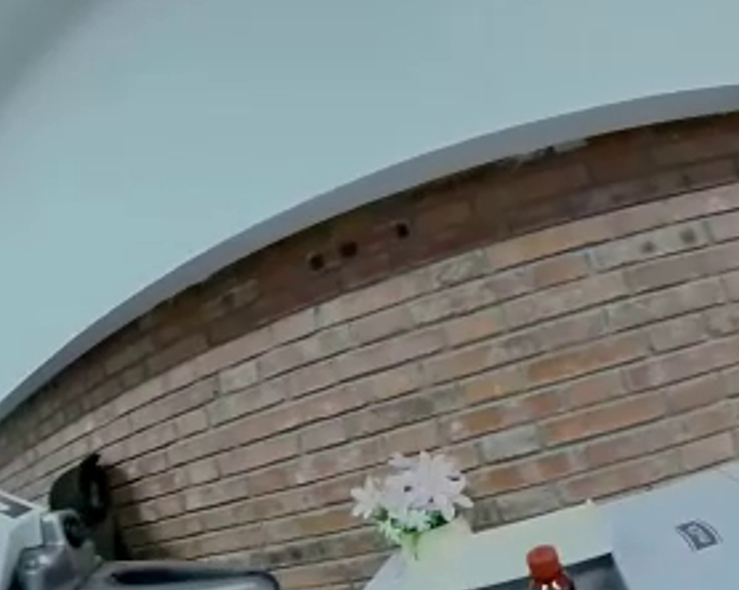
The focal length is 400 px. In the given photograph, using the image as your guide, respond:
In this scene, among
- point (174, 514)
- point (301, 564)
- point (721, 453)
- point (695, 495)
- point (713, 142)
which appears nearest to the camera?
point (695, 495)

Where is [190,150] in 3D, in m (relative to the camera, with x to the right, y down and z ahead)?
(-0.398, -0.321, 0.926)

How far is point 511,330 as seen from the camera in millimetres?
719

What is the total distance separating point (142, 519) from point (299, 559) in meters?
0.554

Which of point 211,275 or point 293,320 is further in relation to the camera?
point 211,275

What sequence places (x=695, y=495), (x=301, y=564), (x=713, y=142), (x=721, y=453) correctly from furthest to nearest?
(x=301, y=564) → (x=713, y=142) → (x=721, y=453) → (x=695, y=495)

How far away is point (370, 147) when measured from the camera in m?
0.746

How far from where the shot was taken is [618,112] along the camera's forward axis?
2.033 ft

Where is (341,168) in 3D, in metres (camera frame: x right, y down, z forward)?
(-0.054, -0.225, 0.761)

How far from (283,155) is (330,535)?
777 mm

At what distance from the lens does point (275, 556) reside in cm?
85.0

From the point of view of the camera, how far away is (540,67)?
0.658 meters

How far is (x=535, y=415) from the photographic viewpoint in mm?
669

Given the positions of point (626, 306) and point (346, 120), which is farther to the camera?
point (346, 120)

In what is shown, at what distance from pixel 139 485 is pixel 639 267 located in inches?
53.90

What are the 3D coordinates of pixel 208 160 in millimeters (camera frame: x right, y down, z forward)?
(-342, -285, 896)

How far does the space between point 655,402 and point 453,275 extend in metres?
0.460

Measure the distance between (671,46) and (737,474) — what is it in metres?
0.798

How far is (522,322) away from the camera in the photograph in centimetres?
71.4

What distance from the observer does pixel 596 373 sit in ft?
2.093

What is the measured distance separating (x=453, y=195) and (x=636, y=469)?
0.650 metres

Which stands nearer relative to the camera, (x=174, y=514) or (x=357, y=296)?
(x=357, y=296)

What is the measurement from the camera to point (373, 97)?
0.768 m
